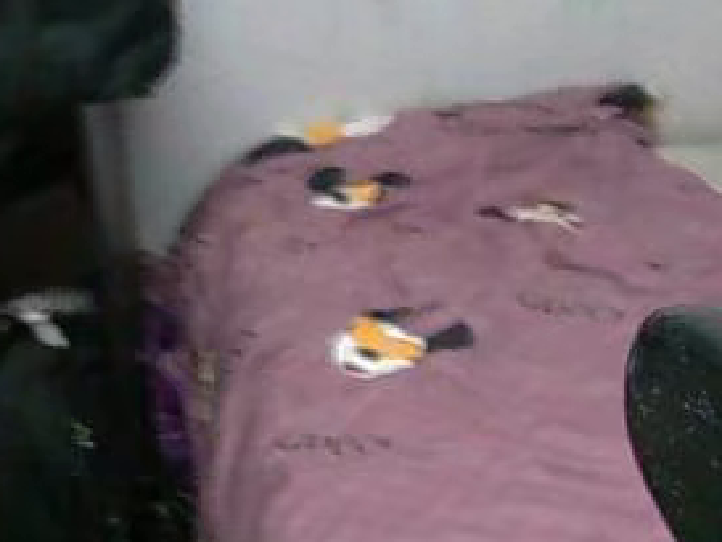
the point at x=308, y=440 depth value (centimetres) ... 88.6
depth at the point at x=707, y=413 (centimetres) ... 9.2
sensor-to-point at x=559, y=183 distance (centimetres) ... 137.5
